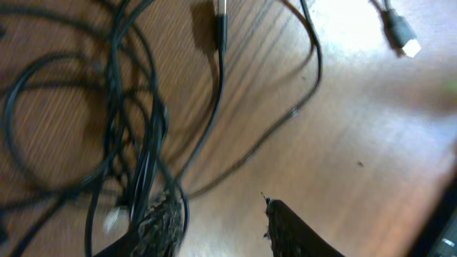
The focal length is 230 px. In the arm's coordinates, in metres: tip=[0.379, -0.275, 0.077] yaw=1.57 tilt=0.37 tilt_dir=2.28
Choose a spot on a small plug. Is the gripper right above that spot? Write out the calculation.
Small plug: at (402, 36)
Spot straight below the gripper: (195, 149)
Error right in the picture ≈ 0.195 m
Error up in the picture ≈ 0.093 m
Picture right, in the arm's axes = (cos(yaw), sin(yaw)) = (cos(1.57), sin(1.57)) = (0.001, 1.000)
Picture up, in the arm's axes = (-sin(yaw), cos(yaw)) = (-1.000, 0.001)
Move = error right · picture right + error up · picture up = 0.195 · (0.001, 1.000) + 0.093 · (-1.000, 0.001) = (-0.093, 0.195) m
New position = tip + move = (0.379, -0.275) + (-0.093, 0.195) = (0.286, -0.080) m
Distance to move = √((-0.093)² + 0.195²) = 0.216 m
Lined up (within 0.02 m)? 0.216 ≥ 0.02, so no
